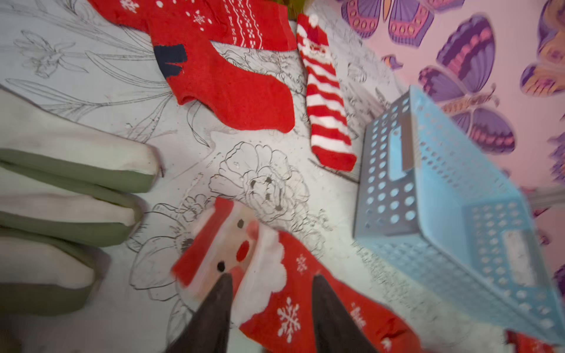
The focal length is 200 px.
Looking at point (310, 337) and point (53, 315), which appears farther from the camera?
point (310, 337)

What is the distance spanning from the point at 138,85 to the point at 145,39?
0.177ft

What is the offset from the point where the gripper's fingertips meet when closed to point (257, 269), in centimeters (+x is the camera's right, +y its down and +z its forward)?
(-1.2, 2.1, 6.1)

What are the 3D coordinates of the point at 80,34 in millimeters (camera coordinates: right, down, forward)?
(-163, -110, 168)

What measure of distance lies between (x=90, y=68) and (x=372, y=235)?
297 mm

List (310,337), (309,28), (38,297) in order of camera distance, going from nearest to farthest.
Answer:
(38,297) → (310,337) → (309,28)

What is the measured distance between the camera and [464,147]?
307 millimetres

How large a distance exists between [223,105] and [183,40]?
63mm

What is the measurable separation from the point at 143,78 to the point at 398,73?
56.8 centimetres

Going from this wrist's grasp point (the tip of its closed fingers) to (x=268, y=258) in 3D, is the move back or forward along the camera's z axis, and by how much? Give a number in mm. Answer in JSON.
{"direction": "forward", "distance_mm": 69}

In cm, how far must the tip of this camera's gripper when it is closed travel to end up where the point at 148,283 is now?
9.7

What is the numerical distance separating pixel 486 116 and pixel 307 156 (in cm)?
57.6

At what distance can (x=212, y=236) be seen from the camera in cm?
15.5

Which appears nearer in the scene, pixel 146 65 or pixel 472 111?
pixel 146 65

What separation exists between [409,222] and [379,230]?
33mm

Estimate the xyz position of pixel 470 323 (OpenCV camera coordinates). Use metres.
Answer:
(0.294, 0.209, 0.293)

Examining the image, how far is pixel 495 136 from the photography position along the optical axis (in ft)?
1.740

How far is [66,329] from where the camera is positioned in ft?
0.368

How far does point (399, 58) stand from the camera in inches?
18.98

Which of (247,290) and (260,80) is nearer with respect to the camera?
(247,290)

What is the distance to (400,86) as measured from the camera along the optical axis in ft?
1.516

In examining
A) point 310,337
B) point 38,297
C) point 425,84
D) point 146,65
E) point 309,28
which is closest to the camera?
point 38,297

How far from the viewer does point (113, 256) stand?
0.132 meters

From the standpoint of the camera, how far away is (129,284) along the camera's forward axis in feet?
0.430

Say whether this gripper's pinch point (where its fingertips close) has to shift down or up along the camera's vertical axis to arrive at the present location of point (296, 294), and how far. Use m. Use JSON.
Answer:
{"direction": "down", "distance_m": 0.045}

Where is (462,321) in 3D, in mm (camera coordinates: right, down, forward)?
(275, 201, 286)

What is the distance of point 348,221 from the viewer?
242 millimetres
